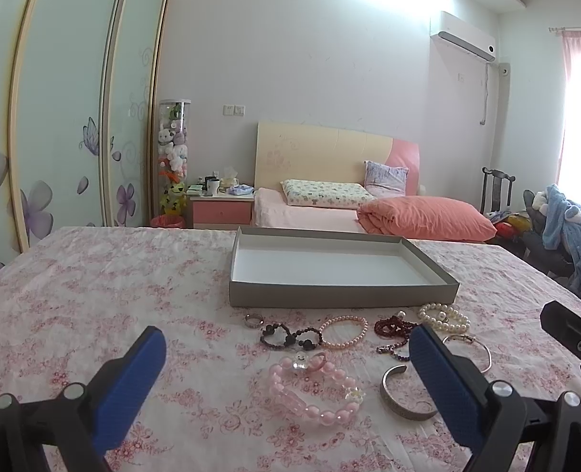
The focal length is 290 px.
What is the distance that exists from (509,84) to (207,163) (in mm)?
3345

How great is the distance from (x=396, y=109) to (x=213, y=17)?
1.826m

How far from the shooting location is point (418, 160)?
2518mm

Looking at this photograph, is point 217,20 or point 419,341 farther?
point 217,20

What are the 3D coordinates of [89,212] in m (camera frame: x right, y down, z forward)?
(-1.055, -0.136, 1.275)

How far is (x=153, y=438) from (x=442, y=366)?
20.5cm

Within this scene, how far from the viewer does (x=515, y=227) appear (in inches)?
76.44

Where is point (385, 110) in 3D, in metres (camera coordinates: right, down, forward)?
(0.866, -1.149, 2.406)

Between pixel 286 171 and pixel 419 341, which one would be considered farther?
pixel 286 171

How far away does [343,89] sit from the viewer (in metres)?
2.295

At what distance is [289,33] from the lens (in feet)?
6.761

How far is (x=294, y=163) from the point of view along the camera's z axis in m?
2.371

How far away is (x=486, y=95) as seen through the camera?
247.8cm

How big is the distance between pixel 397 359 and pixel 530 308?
0.334 m

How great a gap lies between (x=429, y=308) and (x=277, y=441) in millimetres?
291

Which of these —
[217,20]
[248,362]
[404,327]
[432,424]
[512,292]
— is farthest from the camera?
[217,20]

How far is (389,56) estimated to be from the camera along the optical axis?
7.335 ft

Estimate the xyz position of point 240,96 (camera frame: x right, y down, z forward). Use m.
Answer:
(-0.403, -1.145, 2.194)

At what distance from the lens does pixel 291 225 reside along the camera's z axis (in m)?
1.673

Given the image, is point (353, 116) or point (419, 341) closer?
point (419, 341)

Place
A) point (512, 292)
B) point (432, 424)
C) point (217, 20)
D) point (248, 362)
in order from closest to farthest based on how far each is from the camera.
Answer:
point (432, 424) < point (248, 362) < point (512, 292) < point (217, 20)

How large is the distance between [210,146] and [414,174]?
1825 millimetres

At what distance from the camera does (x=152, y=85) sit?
195.6 cm
